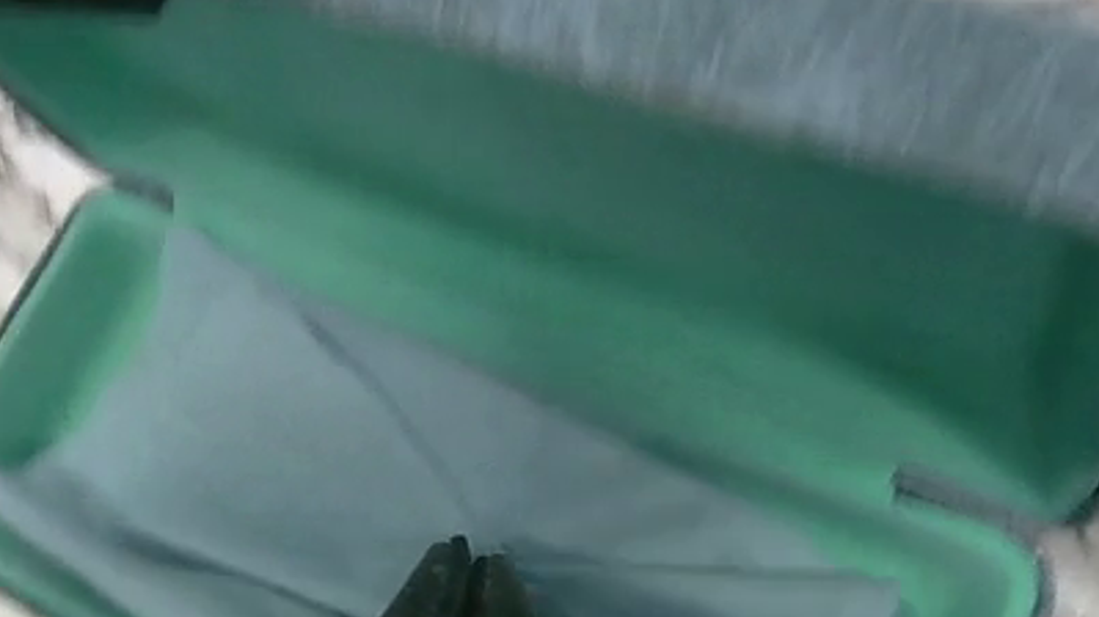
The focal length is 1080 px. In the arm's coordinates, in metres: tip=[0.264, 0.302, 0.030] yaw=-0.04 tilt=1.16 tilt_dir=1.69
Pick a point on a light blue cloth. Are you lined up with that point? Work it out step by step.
Light blue cloth: at (279, 453)
Where the gripper would land, going straight down: (508, 593)
Error right in the picture ≈ -0.035 m
Error up in the picture ≈ 0.023 m
Picture right, in the arm's axes = (cos(yaw), sin(yaw)) = (cos(-0.04), sin(-0.04)) = (0.999, -0.040)
Picture up, in the arm's axes = (-sin(yaw), cos(yaw)) = (0.040, 0.999)
Move = error right · picture right + error up · picture up = -0.035 · (0.999, -0.040) + 0.023 · (0.040, 0.999) = (-0.034, 0.024) m
Target = tip + move = (0.264, 0.302) + (-0.034, 0.024) = (0.230, 0.326) m
Distance to move = √((-0.034)² + 0.024²) = 0.042 m
Lined up (within 0.02 m)? 0.042 ≥ 0.02, so no
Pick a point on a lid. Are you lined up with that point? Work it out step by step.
Lid: at (979, 232)
Where the gripper would land, going straight down: (508, 593)
Error right in the picture ≈ 0.065 m
Error up in the picture ≈ 0.018 m
Picture right, in the arm's axes = (cos(yaw), sin(yaw)) = (cos(-0.04), sin(-0.04)) = (0.999, -0.040)
Picture up, in the arm's axes = (-sin(yaw), cos(yaw)) = (0.040, 0.999)
Move = error right · picture right + error up · picture up = 0.065 · (0.999, -0.040) + 0.018 · (0.040, 0.999) = (0.066, 0.015) m
Target = tip + move = (0.264, 0.302) + (0.066, 0.015) = (0.330, 0.317) m
Distance to move = √(0.066² + 0.015²) = 0.068 m
Lined up (within 0.02 m)? 0.068 ≥ 0.02, so no
